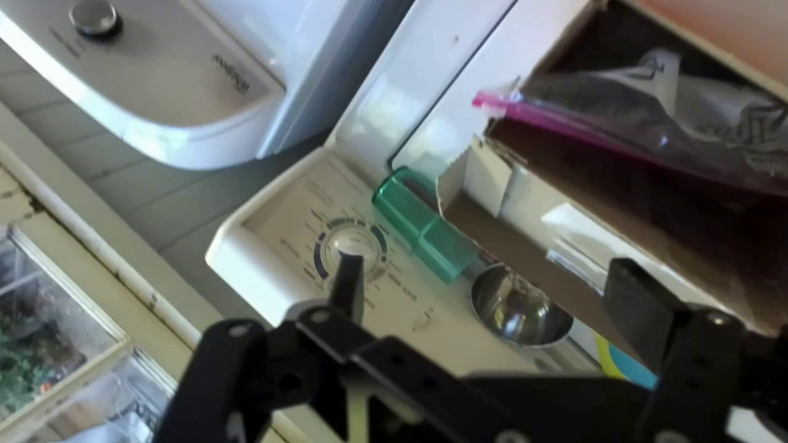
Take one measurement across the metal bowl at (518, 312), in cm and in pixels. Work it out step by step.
True span ≈ 11.6 cm
Edges: (474, 282), (559, 339)
Span in the image = √((559 − 474)² + (339 − 282)²) = 102 px
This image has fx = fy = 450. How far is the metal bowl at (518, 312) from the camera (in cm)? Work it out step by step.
Depth = focal length × true span ÷ span in the image = 450 × 11.6 ÷ 102 = 51.2 cm
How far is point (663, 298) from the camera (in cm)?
12.7
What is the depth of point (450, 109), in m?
0.52
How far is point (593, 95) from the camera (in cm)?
26.5
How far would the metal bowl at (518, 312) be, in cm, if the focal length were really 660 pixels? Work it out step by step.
Depth = focal length × true span ÷ span in the image = 660 × 11.6 ÷ 102 = 75.1 cm
